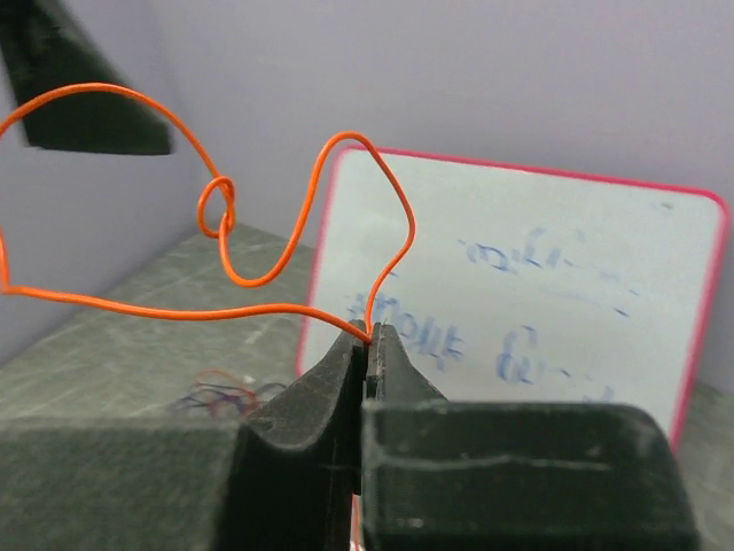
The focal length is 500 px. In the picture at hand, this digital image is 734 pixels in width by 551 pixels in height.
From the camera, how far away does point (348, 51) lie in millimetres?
621

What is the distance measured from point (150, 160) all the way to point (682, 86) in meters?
0.770

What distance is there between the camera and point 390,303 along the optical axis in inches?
22.69

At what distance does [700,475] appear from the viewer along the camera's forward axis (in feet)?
1.691

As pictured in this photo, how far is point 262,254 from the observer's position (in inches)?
34.34

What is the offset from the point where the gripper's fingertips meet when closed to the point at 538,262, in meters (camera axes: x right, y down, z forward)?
(0.177, -0.032, 0.361)

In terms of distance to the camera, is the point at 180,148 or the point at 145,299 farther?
the point at 180,148

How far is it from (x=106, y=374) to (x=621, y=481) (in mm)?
764

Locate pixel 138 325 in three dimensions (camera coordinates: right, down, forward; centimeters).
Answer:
(-34.0, 7.4, 75.8)

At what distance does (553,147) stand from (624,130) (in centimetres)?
7.6

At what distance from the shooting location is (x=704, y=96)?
0.437 metres

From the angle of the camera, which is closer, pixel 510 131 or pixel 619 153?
pixel 619 153

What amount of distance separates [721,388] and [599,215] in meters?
0.310

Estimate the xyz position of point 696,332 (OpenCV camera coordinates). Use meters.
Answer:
(0.312, 0.054, 0.452)

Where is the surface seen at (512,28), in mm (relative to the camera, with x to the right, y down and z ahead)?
(149, -253, 498)

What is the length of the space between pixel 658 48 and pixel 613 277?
215mm

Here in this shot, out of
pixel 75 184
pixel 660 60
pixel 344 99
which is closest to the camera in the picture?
pixel 660 60

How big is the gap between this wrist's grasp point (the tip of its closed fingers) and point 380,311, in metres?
0.433

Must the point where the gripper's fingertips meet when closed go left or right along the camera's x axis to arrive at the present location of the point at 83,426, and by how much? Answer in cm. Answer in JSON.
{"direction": "left", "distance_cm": 2.1}

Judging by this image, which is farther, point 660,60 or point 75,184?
point 75,184

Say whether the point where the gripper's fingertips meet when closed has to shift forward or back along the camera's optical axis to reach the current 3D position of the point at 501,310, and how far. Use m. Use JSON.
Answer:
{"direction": "forward", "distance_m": 0.376}

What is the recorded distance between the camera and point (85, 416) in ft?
2.100

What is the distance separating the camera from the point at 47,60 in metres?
0.205

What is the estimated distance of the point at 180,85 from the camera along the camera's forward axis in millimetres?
837

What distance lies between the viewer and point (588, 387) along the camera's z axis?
49.0 cm

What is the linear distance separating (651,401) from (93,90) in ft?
1.662

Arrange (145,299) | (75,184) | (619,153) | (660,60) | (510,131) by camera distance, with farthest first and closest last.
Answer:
(145,299) > (75,184) > (510,131) > (619,153) > (660,60)
